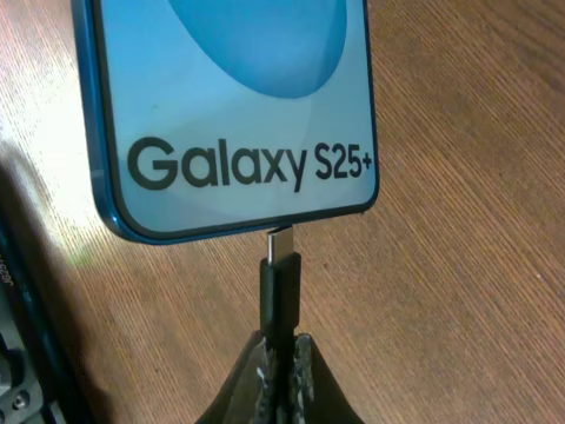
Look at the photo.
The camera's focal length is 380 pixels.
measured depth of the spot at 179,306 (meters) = 0.23
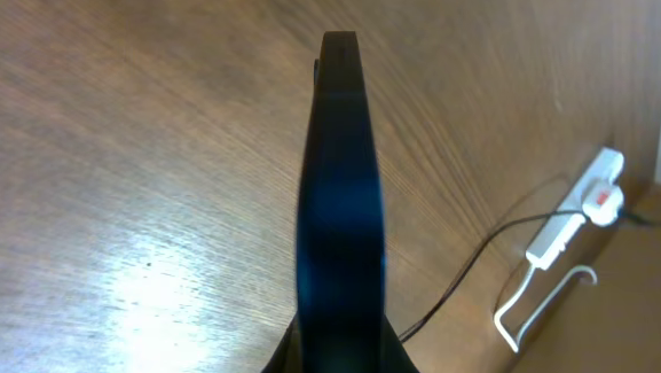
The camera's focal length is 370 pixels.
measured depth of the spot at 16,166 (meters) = 0.16
